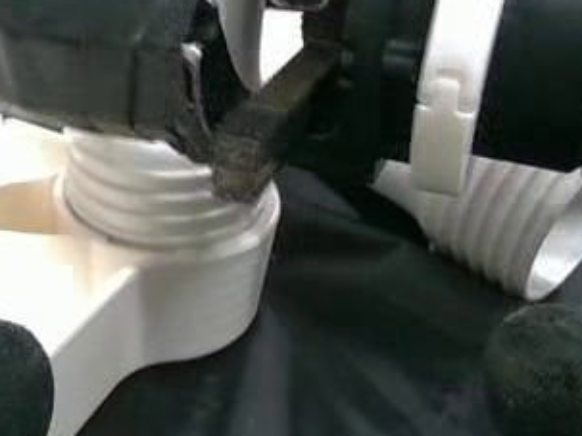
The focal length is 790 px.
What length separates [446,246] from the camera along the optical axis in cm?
20.7

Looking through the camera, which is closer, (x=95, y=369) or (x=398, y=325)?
(x=95, y=369)

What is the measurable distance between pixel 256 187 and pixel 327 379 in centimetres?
6.8

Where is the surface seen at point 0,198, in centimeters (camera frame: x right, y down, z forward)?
(-6.6, -0.5, 17.3)

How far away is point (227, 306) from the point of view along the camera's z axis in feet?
0.535

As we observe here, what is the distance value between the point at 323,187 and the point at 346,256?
0.101 ft

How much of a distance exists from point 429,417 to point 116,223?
0.076 m

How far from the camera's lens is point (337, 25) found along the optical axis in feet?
0.426

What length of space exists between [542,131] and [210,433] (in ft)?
0.269

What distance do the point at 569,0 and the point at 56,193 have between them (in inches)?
3.98

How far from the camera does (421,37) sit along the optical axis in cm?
12.5

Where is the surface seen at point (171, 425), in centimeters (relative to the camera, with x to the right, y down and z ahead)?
(-2.4, 4.2, 15.3)

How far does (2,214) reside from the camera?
0.170 metres

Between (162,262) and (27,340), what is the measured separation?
0.192 feet

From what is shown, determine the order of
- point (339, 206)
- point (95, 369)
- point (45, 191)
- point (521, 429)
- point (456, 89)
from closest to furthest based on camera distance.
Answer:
1. point (521, 429)
2. point (456, 89)
3. point (95, 369)
4. point (45, 191)
5. point (339, 206)

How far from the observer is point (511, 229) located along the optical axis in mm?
192

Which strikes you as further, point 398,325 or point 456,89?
point 398,325

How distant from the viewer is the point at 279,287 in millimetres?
192

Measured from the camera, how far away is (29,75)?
4.50 inches

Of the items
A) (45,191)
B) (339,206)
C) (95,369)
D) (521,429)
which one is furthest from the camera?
(339,206)

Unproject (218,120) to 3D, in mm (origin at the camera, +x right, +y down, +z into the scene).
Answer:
(-11, -14, 114)

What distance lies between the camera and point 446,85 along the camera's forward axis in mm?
118

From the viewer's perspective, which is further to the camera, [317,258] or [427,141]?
[317,258]
